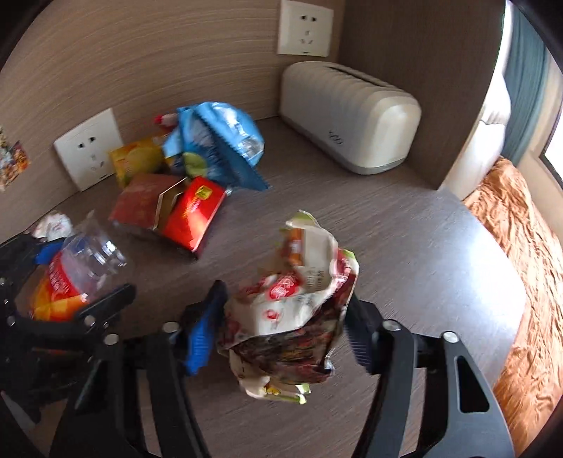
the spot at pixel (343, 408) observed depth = 3.7 in
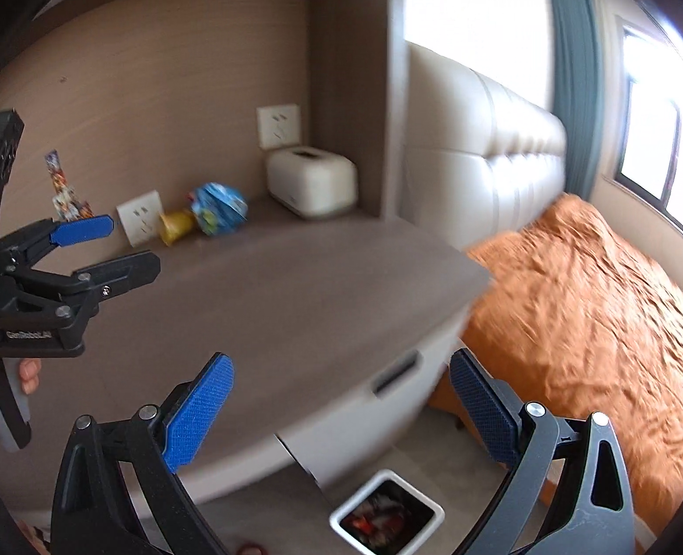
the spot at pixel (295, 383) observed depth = 8.3 in
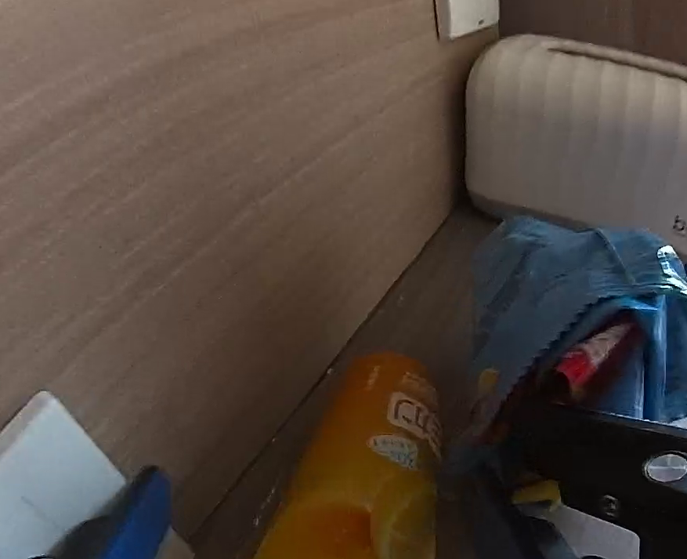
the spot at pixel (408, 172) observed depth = 8.0 in
